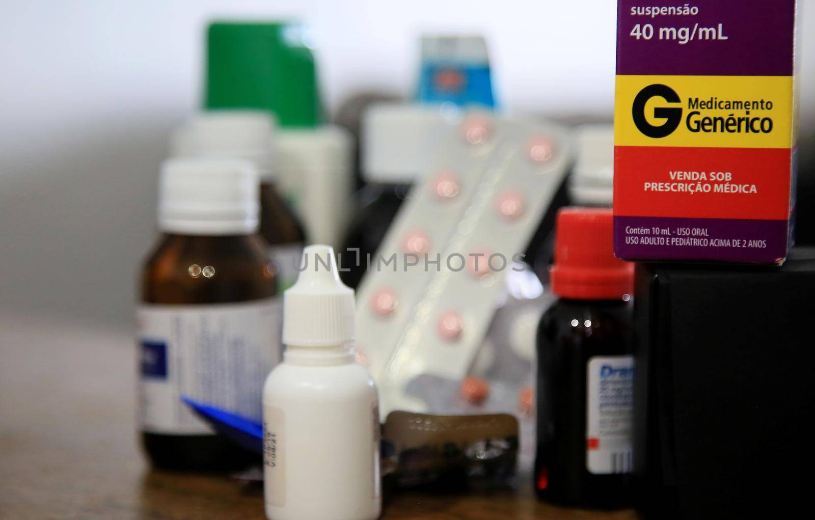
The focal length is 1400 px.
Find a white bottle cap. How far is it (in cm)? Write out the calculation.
Location: (229, 138)
Edge pixels: (173, 134), (274, 141)
Size in pixels = sqrt((274 - 173)**2 + (141 - 134)**2) = 101 px
Actual size ~ 3.3 cm
Distance from the camera = focal length * actual size / size in pixels = 1400 * 3.3 / 101 = 45.7 cm
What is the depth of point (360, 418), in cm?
34.1
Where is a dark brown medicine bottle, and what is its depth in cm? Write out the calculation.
Location: (204, 313)
Edge pixels: (194, 467), (216, 159)
Size in pixels = sqrt((216 - 194)**2 + (467 - 159)**2) = 309 px
Actual size ~ 8.5 cm
Distance from the camera = focal length * actual size / size in pixels = 1400 * 8.5 / 309 = 38.5 cm
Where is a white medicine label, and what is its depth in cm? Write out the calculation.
Location: (204, 360)
Edge pixels: (138, 398), (279, 316)
Size in pixels = sqrt((279 - 138)**2 + (398 - 316)**2) = 163 px
Actual size ~ 4.4 cm
Distance from the camera = focal length * actual size / size in pixels = 1400 * 4.4 / 163 = 37.8 cm
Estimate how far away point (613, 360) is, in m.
0.352
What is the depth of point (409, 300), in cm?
45.9
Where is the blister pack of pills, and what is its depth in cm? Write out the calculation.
Location: (456, 252)
Edge pixels: (381, 411), (525, 120)
Size in pixels = sqrt((525 - 381)**2 + (411 - 120)**2) = 325 px
Actual size ~ 10.8 cm
Distance from the camera = focal length * actual size / size in pixels = 1400 * 10.8 / 325 = 46.5 cm
